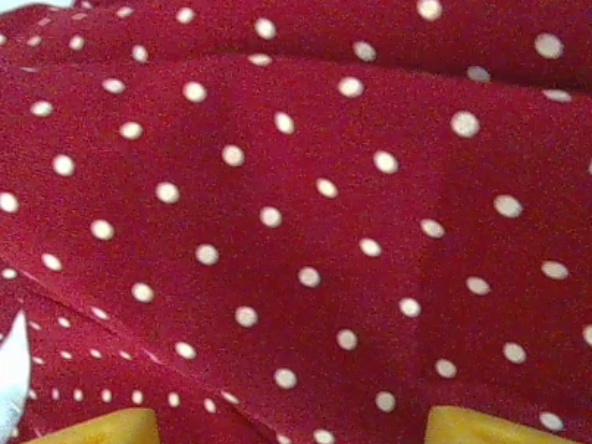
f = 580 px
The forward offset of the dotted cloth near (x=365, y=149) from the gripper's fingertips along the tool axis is 2.5 centimetres.
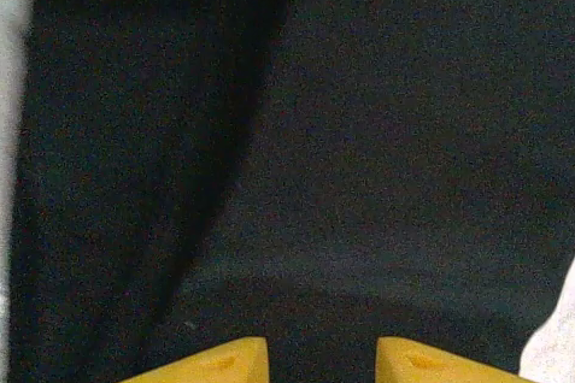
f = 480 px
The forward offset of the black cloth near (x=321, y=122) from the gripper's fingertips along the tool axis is 6.9 centimetres.
